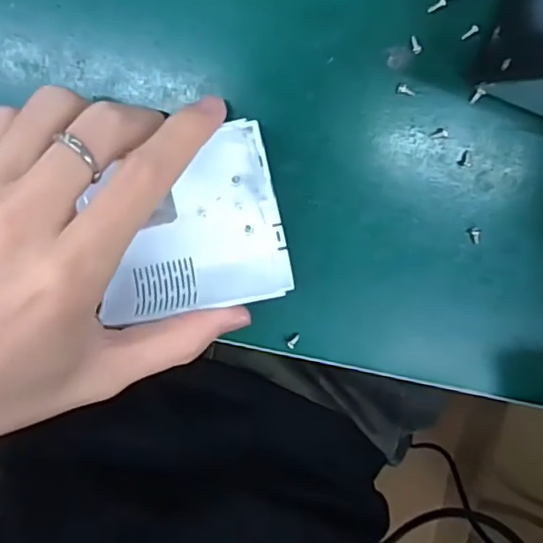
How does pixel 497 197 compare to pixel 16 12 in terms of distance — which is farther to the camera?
pixel 497 197

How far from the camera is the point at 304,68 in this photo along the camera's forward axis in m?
0.22

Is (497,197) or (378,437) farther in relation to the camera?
(378,437)

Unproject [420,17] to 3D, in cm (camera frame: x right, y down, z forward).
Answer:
(6.1, -10.4, 21.5)

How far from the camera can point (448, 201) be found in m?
0.24

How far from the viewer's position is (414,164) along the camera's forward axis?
0.23 metres

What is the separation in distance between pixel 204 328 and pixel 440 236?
109 mm

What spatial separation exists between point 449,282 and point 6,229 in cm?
18.1

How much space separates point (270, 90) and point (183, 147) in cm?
5.9

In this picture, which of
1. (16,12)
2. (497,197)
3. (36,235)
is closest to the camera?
(36,235)

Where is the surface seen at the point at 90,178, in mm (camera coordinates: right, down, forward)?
(-59, -30, 172)

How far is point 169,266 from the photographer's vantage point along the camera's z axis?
230 mm

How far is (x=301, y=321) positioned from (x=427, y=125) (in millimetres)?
100

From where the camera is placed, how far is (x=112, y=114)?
0.565 ft

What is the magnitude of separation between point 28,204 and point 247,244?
9.1 centimetres

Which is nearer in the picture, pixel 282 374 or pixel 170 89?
pixel 170 89

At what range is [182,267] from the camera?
0.23 metres

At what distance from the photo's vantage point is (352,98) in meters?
0.23

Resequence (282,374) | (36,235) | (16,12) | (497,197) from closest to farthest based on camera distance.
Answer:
1. (36,235)
2. (16,12)
3. (497,197)
4. (282,374)

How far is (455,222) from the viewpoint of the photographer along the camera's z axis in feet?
0.79

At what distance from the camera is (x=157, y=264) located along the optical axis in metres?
0.23

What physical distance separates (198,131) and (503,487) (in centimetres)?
36.1

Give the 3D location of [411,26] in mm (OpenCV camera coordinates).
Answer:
(57, -101, 217)
